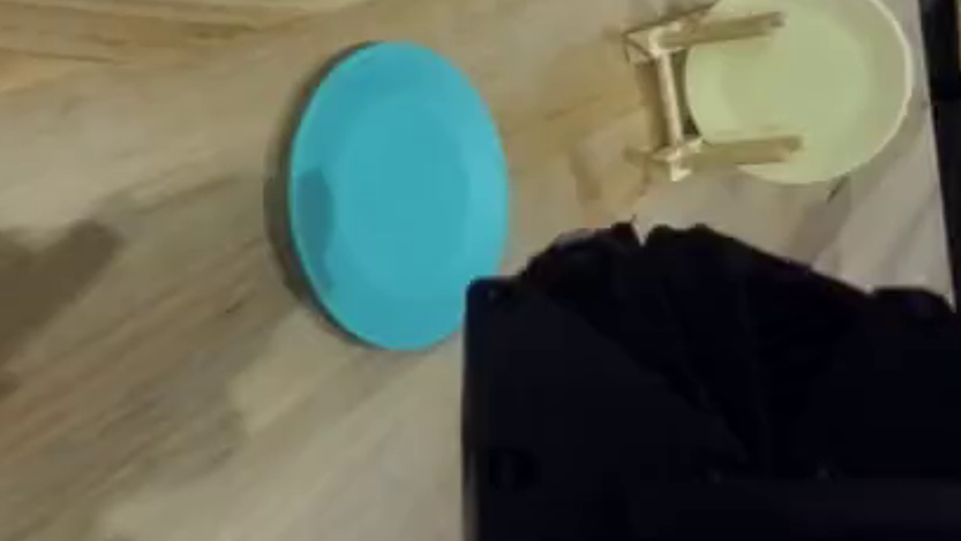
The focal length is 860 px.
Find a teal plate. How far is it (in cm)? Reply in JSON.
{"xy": [395, 194], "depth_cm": 32.2}
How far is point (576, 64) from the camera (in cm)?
42.3
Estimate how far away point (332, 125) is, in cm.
29.7
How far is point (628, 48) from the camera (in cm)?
45.8
